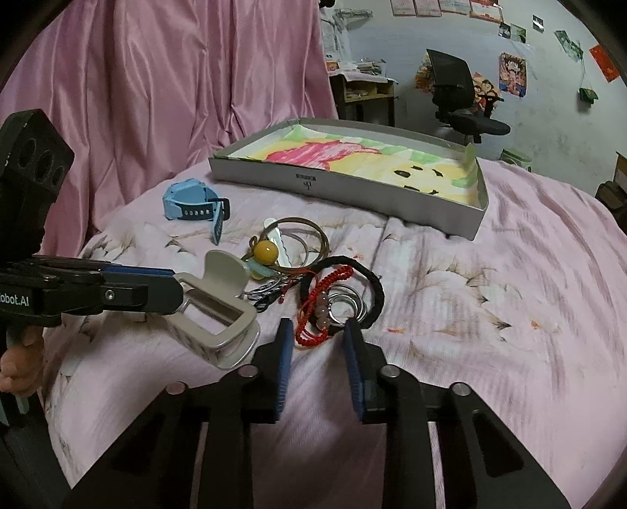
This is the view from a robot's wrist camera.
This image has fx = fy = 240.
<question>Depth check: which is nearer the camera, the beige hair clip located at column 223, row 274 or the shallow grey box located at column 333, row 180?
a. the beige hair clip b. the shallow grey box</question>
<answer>a</answer>
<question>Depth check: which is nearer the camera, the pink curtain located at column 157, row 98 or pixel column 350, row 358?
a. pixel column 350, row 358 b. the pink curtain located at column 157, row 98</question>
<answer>a</answer>
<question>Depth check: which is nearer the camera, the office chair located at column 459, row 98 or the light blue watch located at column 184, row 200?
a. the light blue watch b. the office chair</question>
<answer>a</answer>
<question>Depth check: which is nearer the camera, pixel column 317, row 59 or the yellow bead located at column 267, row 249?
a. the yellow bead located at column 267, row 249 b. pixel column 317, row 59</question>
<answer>a</answer>
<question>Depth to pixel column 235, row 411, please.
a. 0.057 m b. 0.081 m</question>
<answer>a</answer>
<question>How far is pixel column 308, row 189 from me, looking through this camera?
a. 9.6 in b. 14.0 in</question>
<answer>a</answer>
